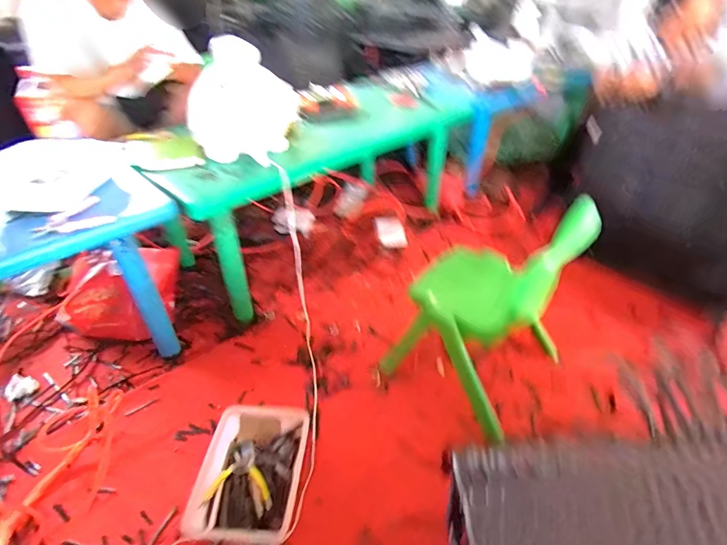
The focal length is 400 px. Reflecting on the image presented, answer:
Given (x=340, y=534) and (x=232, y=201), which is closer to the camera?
(x=340, y=534)

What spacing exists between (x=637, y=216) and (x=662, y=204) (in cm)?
8.8

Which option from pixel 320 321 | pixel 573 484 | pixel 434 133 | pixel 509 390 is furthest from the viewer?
pixel 434 133

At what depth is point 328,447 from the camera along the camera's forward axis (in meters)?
0.960

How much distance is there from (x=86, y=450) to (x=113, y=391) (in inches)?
6.17

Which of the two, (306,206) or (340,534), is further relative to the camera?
(306,206)

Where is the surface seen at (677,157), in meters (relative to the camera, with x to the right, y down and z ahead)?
(1.113, -0.409, 1.408)

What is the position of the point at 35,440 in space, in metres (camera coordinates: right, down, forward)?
(-0.825, 0.422, 0.998)

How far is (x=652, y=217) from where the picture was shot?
4.891ft

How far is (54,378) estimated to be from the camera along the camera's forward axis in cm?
119.3

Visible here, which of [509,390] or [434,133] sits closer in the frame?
[509,390]

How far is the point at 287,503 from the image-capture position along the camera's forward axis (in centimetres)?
83.6

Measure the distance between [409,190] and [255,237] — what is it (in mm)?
1065

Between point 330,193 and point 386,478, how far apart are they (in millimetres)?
1467

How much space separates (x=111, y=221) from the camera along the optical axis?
86.4 cm

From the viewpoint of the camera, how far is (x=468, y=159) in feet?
6.644

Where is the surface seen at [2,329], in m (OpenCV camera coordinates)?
(-1.206, 0.192, 1.325)

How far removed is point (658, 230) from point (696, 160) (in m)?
0.259

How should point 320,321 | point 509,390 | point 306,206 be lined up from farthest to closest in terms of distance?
point 306,206 → point 320,321 → point 509,390

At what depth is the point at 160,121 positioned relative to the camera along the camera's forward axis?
1800 millimetres

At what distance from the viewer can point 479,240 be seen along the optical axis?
1.741 meters

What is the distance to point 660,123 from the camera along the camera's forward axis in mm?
1415

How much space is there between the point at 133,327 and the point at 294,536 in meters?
0.780
